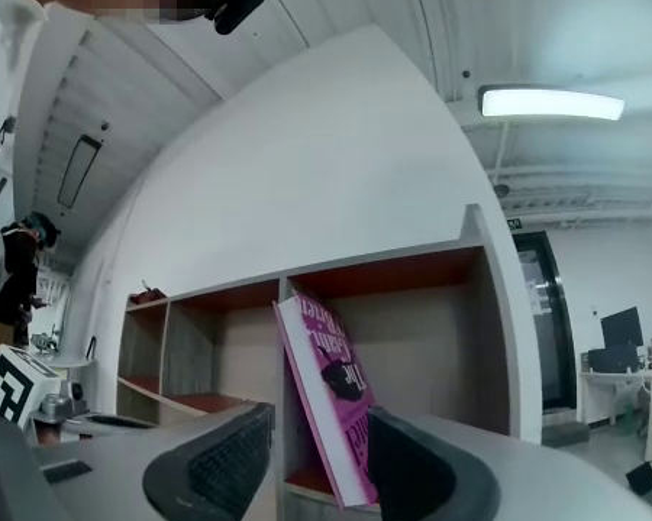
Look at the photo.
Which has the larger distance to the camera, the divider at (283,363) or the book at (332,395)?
divider
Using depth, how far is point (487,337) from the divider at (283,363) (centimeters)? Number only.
25.0
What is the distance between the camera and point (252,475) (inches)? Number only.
2.7
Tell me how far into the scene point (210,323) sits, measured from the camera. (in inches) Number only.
19.2
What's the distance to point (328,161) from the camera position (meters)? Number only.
0.568
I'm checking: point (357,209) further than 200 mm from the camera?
Yes
